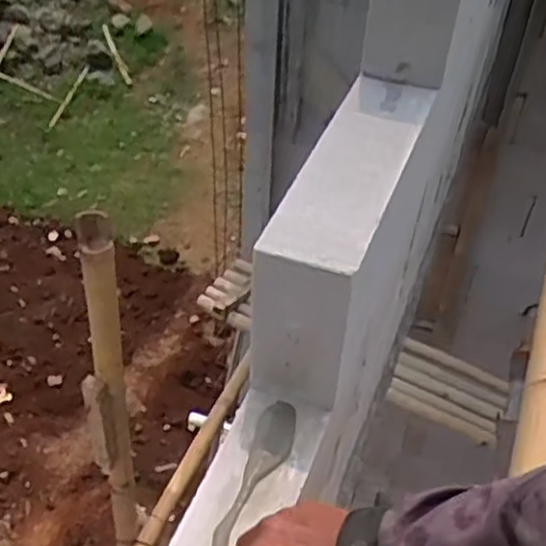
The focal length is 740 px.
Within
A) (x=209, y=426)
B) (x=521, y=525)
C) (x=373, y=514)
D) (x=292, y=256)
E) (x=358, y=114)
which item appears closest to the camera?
(x=521, y=525)

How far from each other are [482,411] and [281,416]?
213.8 cm

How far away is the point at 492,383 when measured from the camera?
9.276 ft

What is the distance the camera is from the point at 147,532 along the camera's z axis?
240.5 centimetres

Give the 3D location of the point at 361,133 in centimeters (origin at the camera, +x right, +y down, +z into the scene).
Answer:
(9.4, -14.9, 82.6)

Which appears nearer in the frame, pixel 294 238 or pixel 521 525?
pixel 521 525

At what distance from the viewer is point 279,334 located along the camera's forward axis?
74.7 centimetres

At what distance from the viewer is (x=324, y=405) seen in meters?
0.80

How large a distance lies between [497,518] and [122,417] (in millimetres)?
1680

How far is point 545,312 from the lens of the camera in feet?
3.49

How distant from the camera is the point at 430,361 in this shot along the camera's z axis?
113.32 inches

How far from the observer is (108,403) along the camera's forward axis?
1909mm

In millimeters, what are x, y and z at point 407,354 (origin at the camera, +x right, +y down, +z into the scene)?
(510, 314, 2846)

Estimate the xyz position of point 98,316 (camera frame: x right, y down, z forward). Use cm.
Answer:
(-42.4, 10.7, 177.5)

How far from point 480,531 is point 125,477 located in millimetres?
1825

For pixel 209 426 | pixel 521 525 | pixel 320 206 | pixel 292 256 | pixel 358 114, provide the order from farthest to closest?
pixel 209 426
pixel 358 114
pixel 320 206
pixel 292 256
pixel 521 525

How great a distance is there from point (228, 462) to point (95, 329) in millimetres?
1129

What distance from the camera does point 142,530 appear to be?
2.40m

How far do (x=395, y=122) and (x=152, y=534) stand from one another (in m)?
1.95

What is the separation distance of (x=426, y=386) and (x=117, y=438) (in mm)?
1277

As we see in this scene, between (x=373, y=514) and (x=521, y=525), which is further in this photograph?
(x=373, y=514)

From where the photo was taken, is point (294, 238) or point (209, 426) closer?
point (294, 238)

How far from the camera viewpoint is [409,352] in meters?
2.85
